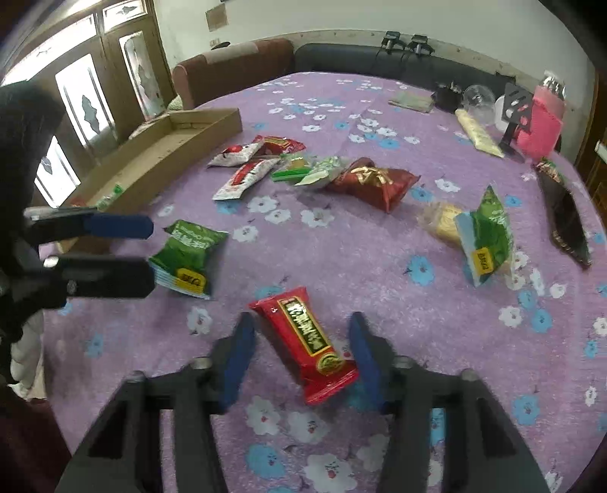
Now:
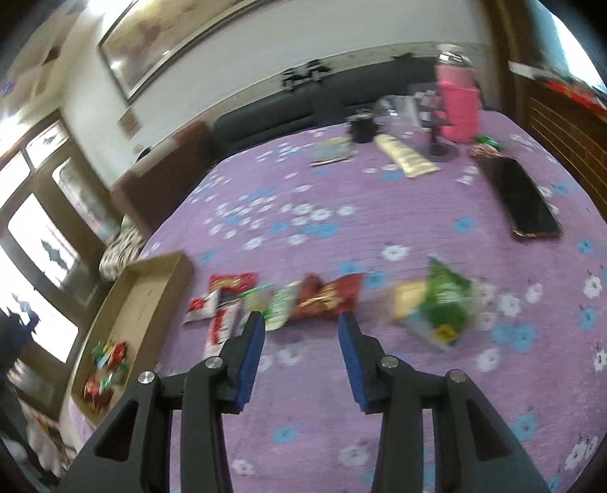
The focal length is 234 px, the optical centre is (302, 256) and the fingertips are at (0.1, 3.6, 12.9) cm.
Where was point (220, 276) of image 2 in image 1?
[267, 136]
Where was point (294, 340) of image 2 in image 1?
[324, 206]
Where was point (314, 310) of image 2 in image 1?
[360, 180]
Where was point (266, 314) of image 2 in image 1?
[306, 172]
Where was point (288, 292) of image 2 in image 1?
[335, 160]
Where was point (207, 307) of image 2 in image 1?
[243, 152]
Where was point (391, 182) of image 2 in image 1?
[459, 143]
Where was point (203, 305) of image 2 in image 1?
[240, 149]
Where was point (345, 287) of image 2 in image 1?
[396, 178]
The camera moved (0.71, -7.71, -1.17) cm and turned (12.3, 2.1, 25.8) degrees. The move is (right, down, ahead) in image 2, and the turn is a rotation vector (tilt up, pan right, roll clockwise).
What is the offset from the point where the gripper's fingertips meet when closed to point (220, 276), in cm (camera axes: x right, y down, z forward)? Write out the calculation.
In image 1: (267, 136)
Lens distortion: too large to triangulate
Estimated depth ≈ 27.2 cm
Right of the camera ≈ -10.0 cm
Down from the camera ≈ 2.4 cm
From the fingertips = (right, down, depth) − fingertips = (-10.0, 2.4, 27.2) − (0.1, 3.6, 12.9) = (-10.1, -1.2, 14.3) cm
Between the fingers? no
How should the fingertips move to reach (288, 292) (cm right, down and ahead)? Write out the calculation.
In image 1: (335, 160)
Lens distortion: too large to triangulate
Estimated depth ≈ 21.1 cm
Right of the camera = (x − centre x) × depth ÷ focal length = (288 − 302) × 21.1 ÷ 234 = -1.3 cm
Down from the camera = (y − centre y) × depth ÷ focal length = (292 − 256) × 21.1 ÷ 234 = 3.2 cm
From the fingertips = (right, down, depth) − fingertips = (-1.3, 3.2, 21.1) − (0.1, 3.6, 12.9) = (-1.4, -0.4, 8.2) cm
Between the fingers? no
